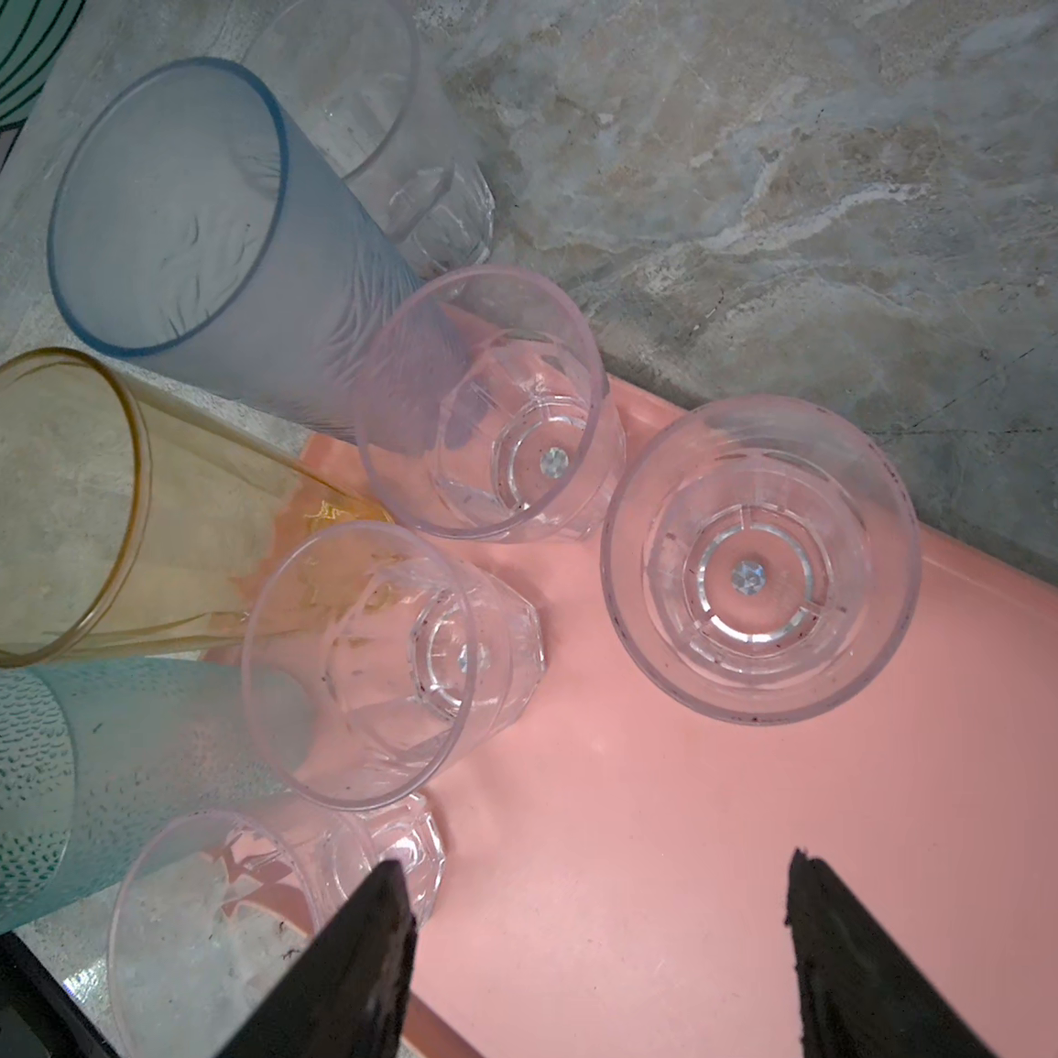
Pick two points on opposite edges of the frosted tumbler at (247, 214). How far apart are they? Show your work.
Real size ≈ 7.3 cm
Edges: (173, 376), (291, 121)
Size in the image = √((291 - 173)² + (376 - 121)²) = 281 px
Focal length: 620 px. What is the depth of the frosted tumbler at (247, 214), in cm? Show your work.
Depth = focal length · real size / size in the image = 620 · 7.3 / 281 = 16.1 cm
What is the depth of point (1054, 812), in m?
0.22
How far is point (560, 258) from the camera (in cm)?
29.8
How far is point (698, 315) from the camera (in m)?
0.28
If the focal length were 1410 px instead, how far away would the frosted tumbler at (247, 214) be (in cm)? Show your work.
Depth = focal length · real size / size in the image = 1410 · 7.3 / 281 = 36.6 cm
